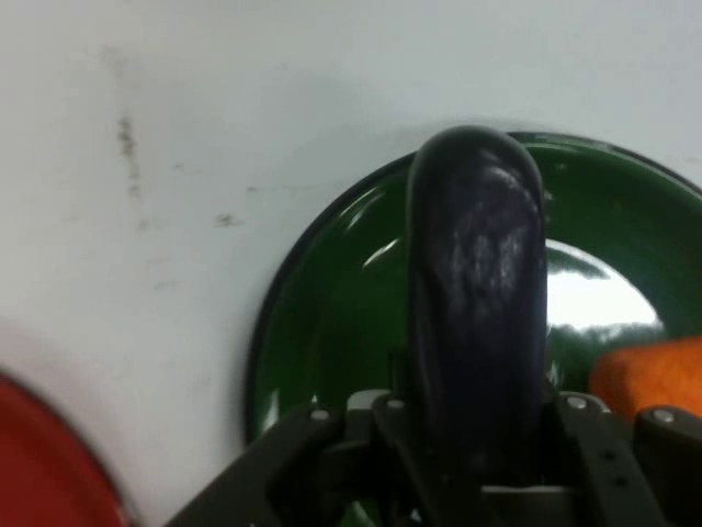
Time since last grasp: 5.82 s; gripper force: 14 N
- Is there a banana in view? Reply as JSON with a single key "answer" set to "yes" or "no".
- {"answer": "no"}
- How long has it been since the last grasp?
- 5.82 s
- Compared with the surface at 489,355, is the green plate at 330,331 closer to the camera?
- Nope.
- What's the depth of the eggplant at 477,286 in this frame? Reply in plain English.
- The estimated depth of the eggplant at 477,286 from the camera is 139 millimeters.
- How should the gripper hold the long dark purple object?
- gently but firmly, without squeezing hard
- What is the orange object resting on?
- the green plate
